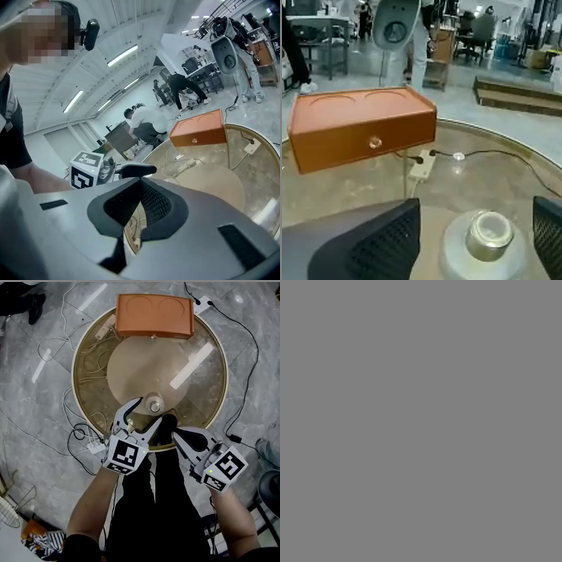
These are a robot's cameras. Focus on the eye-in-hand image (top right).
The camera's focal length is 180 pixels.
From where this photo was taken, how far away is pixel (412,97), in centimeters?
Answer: 39.8 centimeters
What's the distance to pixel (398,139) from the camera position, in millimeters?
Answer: 334 millimeters
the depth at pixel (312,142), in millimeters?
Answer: 264 millimeters
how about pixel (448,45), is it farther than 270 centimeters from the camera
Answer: No
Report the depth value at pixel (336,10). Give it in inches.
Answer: 88.5 inches
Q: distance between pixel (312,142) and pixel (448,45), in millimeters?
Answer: 2161 millimeters
